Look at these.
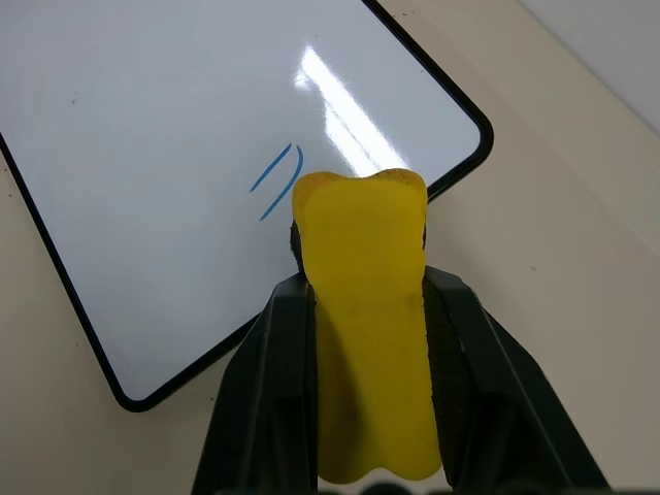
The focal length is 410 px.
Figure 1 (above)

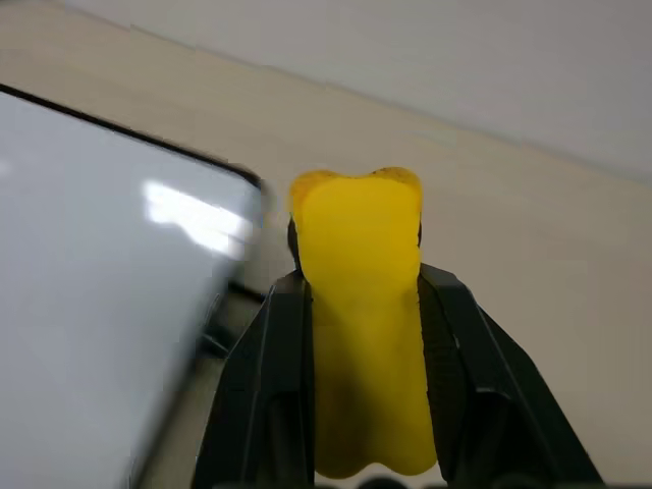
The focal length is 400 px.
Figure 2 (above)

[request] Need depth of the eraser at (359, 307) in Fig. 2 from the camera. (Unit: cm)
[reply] 8.9 centimetres.
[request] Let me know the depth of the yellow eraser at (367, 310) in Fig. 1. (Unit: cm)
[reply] 8.7 centimetres.
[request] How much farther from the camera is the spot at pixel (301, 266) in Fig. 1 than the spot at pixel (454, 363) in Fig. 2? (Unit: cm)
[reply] 2.7 centimetres.
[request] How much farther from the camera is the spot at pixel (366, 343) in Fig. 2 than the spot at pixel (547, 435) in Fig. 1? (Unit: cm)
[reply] 3.1 centimetres.
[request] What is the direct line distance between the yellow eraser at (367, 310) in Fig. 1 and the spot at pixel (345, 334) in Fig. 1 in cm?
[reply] 0.7 centimetres.
